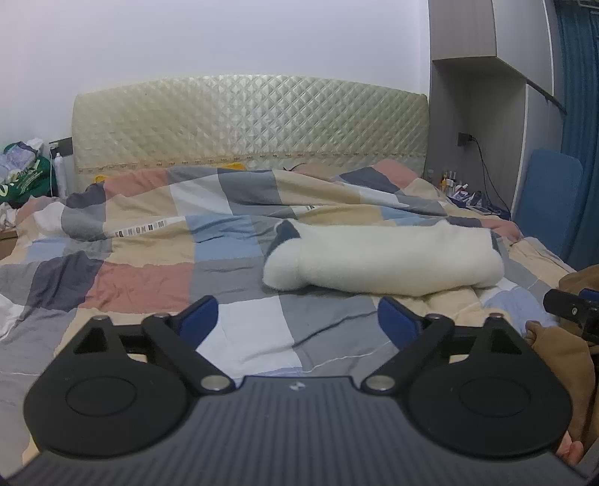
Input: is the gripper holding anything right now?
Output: nothing, it's open and empty
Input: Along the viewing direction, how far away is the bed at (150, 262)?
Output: 60.5 cm.
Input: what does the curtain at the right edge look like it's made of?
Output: fabric
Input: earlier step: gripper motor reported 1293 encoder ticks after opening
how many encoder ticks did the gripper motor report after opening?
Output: it reported 1293 encoder ticks.
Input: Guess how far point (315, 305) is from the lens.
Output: 49.3 cm.
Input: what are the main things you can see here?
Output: bed, patchwork cover, white pillow-like roll, headboard, cabinet, curtain, gripper
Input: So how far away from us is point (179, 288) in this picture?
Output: 52.6 cm.
